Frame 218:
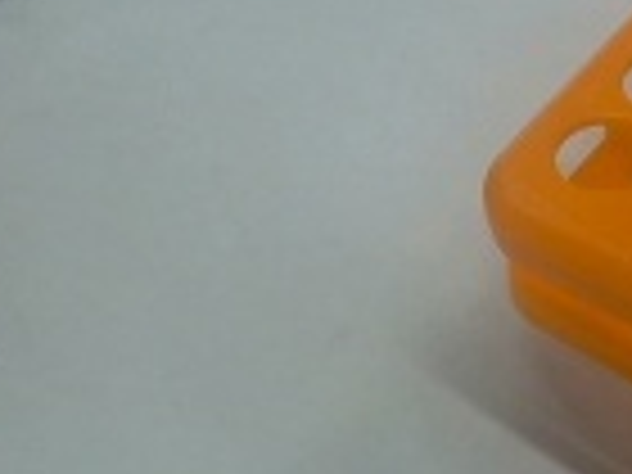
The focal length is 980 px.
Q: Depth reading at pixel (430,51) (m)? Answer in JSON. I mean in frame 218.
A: {"answer_m": 0.275}
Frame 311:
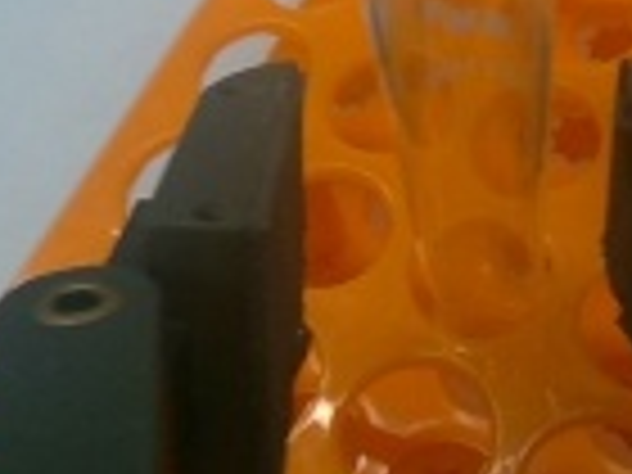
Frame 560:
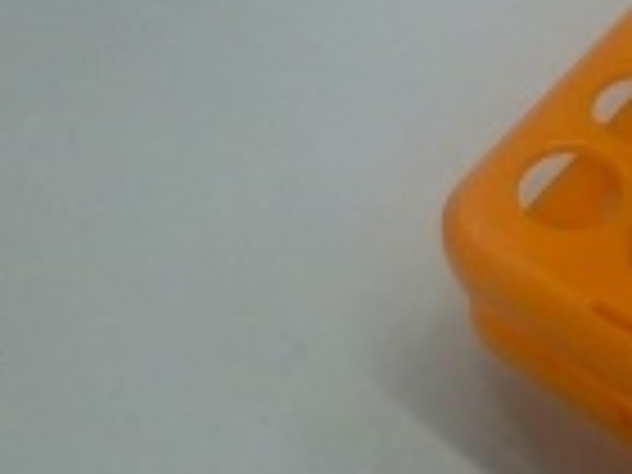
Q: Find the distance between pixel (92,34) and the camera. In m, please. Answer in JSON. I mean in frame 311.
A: {"answer_m": 0.234}
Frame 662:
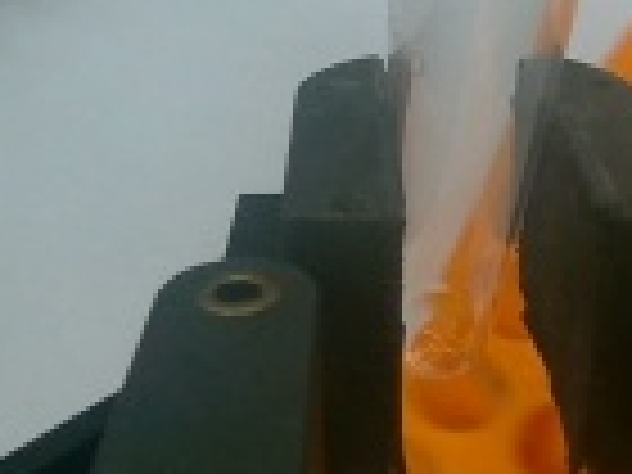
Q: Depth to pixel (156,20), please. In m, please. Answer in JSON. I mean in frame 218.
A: {"answer_m": 0.315}
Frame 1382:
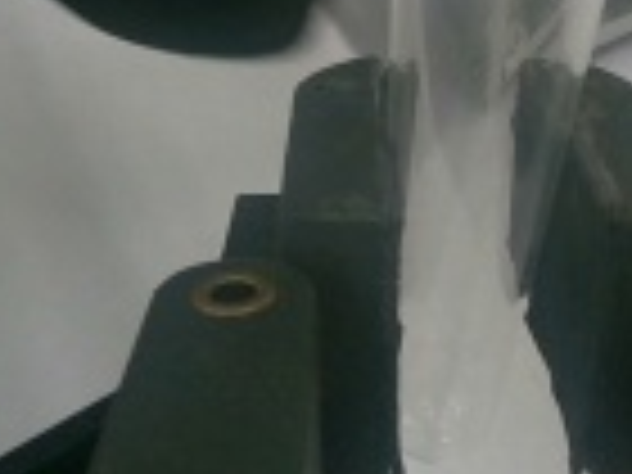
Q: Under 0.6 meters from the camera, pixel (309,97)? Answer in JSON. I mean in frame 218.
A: {"answer": true}
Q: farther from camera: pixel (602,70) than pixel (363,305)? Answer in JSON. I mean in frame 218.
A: {"answer": false}
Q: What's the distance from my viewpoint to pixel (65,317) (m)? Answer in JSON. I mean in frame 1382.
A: {"answer_m": 0.225}
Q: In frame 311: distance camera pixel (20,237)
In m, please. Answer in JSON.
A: {"answer_m": 0.207}
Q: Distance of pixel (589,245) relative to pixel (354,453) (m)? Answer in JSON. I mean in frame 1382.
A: {"answer_m": 0.026}
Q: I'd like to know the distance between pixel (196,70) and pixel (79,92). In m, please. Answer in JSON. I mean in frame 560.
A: {"answer_m": 0.035}
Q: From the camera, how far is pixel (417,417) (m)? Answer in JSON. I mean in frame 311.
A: {"answer_m": 0.118}
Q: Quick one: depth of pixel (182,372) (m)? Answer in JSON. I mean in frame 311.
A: {"answer_m": 0.079}
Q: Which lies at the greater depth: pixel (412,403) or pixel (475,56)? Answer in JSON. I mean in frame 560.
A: {"answer": "pixel (475,56)"}
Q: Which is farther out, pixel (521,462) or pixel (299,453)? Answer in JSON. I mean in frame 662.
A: {"answer": "pixel (521,462)"}
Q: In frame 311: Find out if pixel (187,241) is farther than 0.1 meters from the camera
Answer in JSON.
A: {"answer": false}
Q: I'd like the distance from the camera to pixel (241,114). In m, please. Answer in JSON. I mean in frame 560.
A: {"answer_m": 0.263}
